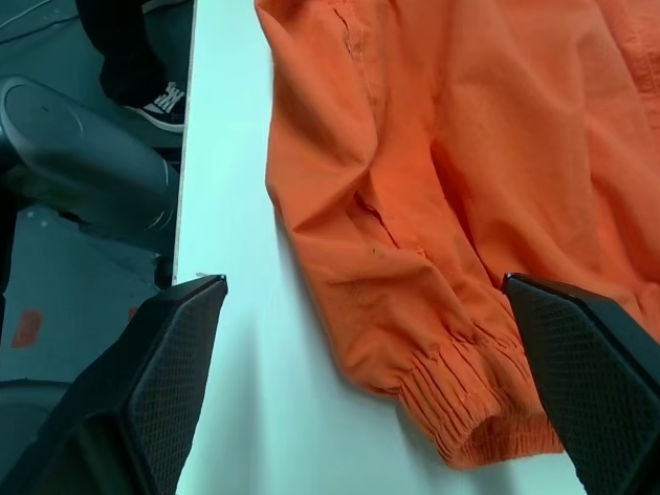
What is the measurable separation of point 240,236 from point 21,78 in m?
0.259

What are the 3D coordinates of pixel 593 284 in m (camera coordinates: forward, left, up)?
(0.131, -0.084, -0.012)

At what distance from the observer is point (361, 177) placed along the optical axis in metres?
0.138

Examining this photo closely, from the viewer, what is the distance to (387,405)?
0.452 ft

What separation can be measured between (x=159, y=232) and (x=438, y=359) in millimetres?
364

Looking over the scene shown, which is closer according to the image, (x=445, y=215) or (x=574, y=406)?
(x=574, y=406)

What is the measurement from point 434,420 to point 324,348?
1.67 inches

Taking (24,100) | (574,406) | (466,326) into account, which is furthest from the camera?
(24,100)

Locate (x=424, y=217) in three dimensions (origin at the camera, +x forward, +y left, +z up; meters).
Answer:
(0.143, -0.033, 0.010)

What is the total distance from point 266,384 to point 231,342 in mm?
19

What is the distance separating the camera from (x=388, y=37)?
16.8 centimetres

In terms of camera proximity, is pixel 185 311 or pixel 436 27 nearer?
pixel 185 311

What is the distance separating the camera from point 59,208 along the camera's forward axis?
0.333 m

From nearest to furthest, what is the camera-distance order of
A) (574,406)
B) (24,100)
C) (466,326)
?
(574,406) < (466,326) < (24,100)

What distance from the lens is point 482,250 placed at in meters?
0.139

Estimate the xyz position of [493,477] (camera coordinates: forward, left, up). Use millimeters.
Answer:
(132, -53, -74)

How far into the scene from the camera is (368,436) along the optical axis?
134 mm

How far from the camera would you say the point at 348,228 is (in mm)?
137

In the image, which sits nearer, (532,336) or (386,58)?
(532,336)

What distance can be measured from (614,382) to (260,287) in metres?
0.111

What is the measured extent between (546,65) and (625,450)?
14.0cm

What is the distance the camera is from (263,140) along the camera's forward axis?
0.177 meters

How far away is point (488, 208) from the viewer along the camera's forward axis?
139mm
